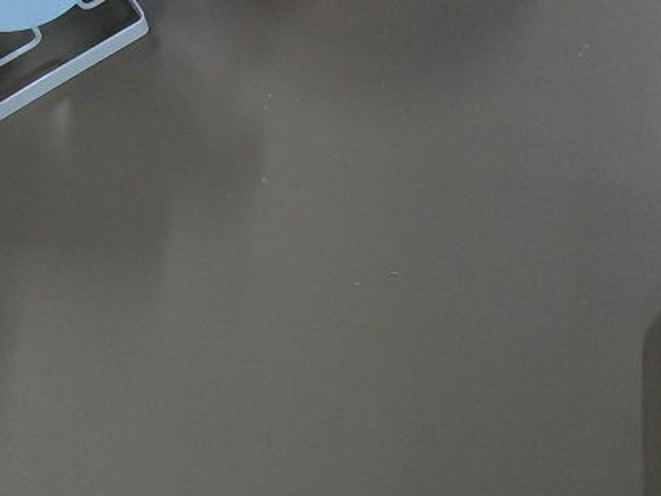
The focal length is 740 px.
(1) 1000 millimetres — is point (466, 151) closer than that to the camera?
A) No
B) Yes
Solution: B
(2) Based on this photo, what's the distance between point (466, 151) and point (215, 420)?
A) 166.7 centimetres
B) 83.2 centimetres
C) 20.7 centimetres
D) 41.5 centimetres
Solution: C
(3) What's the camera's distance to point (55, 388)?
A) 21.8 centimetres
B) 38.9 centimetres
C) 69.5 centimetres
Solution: B
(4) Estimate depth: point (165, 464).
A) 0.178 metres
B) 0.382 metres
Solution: B
